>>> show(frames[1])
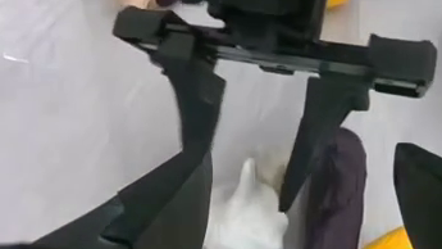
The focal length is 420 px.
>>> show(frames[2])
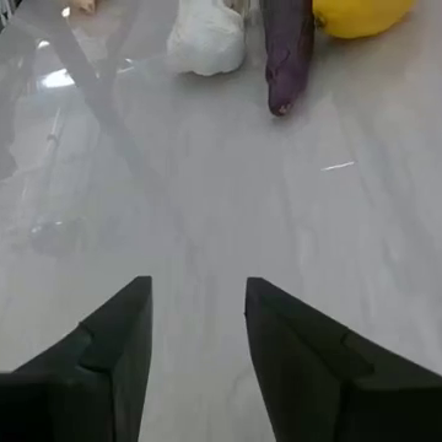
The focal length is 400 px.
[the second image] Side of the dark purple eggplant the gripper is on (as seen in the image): left
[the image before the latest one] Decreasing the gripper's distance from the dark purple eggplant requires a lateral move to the right.
